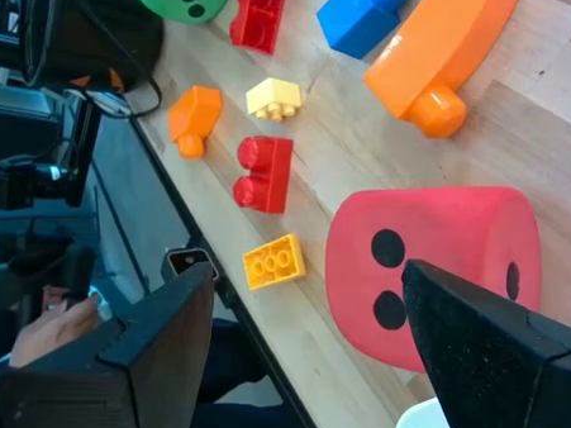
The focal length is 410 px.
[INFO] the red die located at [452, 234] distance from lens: 17 centimeters.
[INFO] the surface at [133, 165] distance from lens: 274 centimeters.
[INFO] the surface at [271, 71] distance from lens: 37 centimeters.
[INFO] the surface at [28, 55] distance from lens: 52 centimeters.
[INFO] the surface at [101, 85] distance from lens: 52 centimeters.
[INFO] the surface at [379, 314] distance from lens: 19 centimeters.
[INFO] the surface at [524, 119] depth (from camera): 22 centimeters.
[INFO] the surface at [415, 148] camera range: 26 centimeters.
